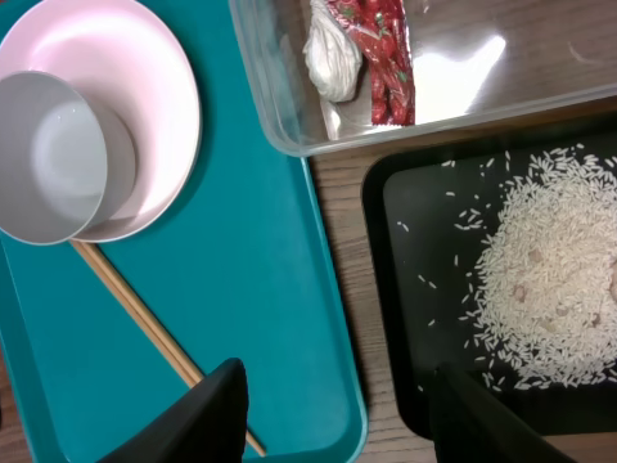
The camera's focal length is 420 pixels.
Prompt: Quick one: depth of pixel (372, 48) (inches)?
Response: The camera is 10.0 inches from pixel (372, 48).

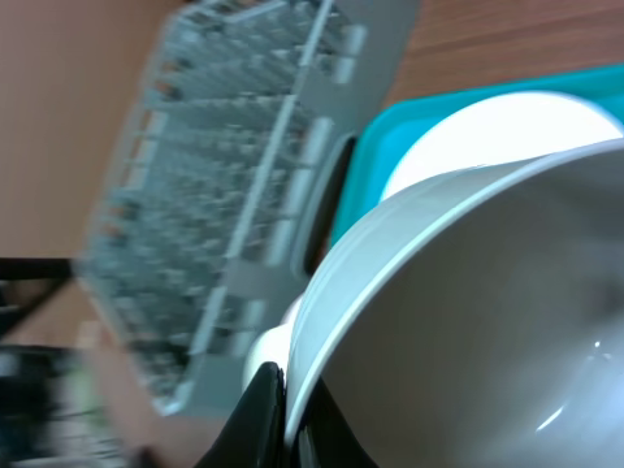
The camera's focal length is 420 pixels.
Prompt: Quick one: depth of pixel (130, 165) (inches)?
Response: The camera is 30.6 inches from pixel (130, 165).

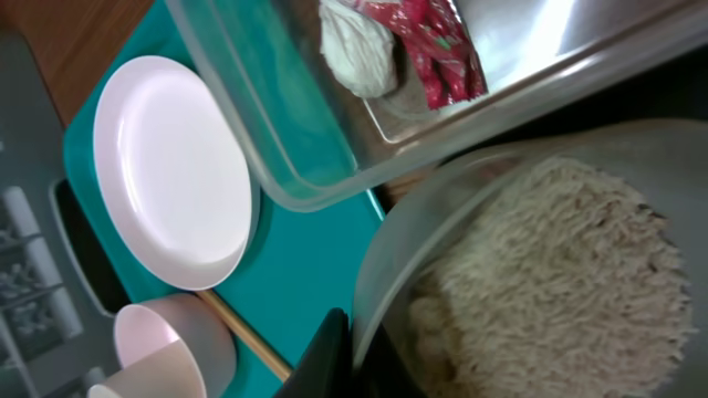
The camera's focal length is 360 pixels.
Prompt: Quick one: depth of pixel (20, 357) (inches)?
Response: The camera is 12.1 inches from pixel (20, 357).

